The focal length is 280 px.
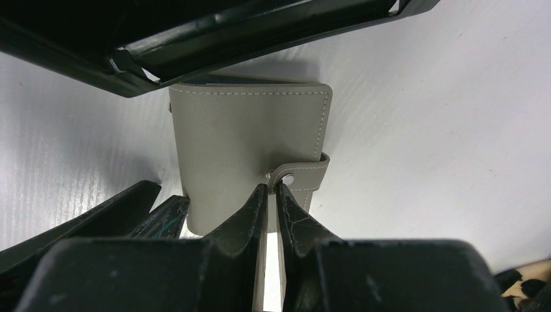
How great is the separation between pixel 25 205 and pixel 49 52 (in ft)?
0.504

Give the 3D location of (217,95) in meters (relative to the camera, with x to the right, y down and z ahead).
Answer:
(-0.026, -0.028, 0.128)

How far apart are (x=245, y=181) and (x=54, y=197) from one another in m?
0.120

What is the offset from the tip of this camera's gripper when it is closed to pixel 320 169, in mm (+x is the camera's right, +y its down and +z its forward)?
(27, -10, 5)

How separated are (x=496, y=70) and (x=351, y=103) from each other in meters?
0.084

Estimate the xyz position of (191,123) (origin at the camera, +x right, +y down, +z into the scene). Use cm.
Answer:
(-4.0, -1.6, 13.4)

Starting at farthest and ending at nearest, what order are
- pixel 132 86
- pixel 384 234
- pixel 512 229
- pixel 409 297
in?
pixel 512 229
pixel 384 234
pixel 132 86
pixel 409 297

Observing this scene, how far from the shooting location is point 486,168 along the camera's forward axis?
20.6cm

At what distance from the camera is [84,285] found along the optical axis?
1.23 inches

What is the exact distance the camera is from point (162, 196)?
0.595ft

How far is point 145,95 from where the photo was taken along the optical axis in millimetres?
139

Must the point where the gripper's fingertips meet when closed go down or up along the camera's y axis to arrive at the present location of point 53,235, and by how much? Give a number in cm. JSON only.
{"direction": "down", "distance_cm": 2.0}

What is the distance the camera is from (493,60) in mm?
153

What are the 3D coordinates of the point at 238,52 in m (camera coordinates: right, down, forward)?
(-0.013, -0.038, 0.101)

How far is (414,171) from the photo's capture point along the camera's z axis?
0.198 meters

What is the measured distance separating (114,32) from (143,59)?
0.035 ft

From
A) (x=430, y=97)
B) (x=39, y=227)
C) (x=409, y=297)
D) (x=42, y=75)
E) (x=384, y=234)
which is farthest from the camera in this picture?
(x=384, y=234)

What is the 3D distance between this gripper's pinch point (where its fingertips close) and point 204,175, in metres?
0.037

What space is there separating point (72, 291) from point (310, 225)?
0.221 feet

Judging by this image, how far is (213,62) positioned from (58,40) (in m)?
0.046

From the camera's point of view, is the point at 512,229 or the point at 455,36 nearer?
the point at 455,36

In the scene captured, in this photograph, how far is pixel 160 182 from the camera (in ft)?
0.571

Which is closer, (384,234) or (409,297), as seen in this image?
(409,297)

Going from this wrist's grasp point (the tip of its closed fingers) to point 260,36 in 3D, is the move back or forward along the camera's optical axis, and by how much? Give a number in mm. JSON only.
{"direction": "back", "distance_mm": 53}

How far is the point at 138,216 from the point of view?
16.4 cm

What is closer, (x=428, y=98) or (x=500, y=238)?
(x=428, y=98)

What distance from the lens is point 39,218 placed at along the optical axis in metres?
0.179
